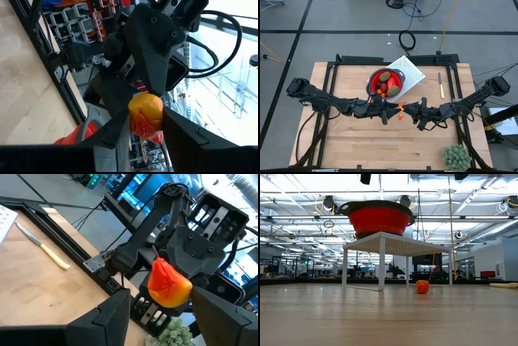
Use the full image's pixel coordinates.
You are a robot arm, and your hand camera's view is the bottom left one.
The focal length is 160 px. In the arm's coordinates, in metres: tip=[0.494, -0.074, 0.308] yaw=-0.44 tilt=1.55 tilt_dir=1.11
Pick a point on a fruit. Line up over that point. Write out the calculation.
Fruit: pixel (168, 283)
Where the gripper would land: (160, 292)
Gap right in the image ≈ -0.001 m
Gap up in the image ≈ 0.000 m
Image right, in the arm's axes = (cos(yaw), sin(yaw)) = (cos(-0.44), sin(-0.44)) = (0.905, -0.426)
Image up, in the arm's axes = (-sin(yaw), cos(yaw)) = (0.426, 0.905)
Move = gap right * image right + gap up * image up = -0.001 * (0.905, -0.426) + 0.000 * (0.426, 0.905) = (-0.001, 0.000) m
New position = tip + move = (0.494, -0.074) + (-0.001, 0.000) = (0.493, -0.074) m
Length of the move = sqrt((-0.001)^2 + 0.000^2) = 0.001 m
Lined up already (within 0.02 m)? 0.001 < 0.02, so yes
